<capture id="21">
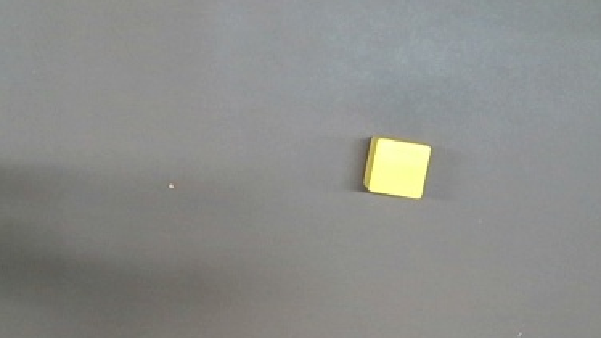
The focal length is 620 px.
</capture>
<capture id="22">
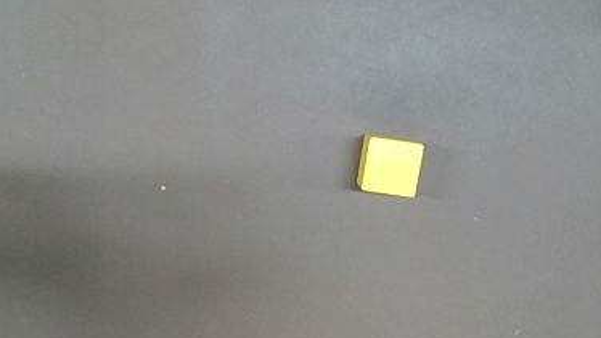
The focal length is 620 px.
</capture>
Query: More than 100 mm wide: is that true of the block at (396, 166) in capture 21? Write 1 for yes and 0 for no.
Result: 0
